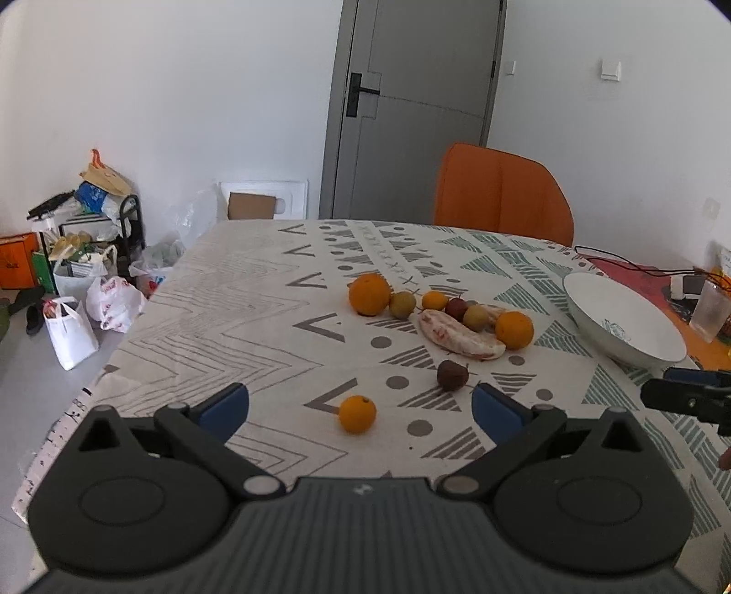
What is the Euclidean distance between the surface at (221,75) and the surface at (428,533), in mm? Around 1799 mm.
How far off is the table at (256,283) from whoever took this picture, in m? Around 0.356 m.
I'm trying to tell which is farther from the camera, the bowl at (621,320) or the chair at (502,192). The chair.
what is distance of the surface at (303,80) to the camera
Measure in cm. Around 135.6 cm.
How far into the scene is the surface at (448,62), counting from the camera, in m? Around 1.405 m.
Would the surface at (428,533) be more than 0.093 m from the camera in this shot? No.
